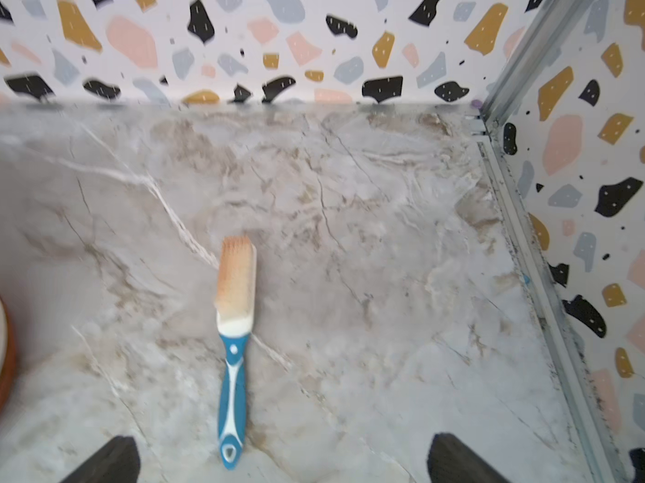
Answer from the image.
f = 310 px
Where is the blue-handled brush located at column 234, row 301 left-right relative to the gripper fingers, and how far?
Answer:
Left 1.9 inches.
From the fingertips, how far forward (along the gripper axis) is the blue-handled brush?
Answer:
Roughly 7.0 inches.
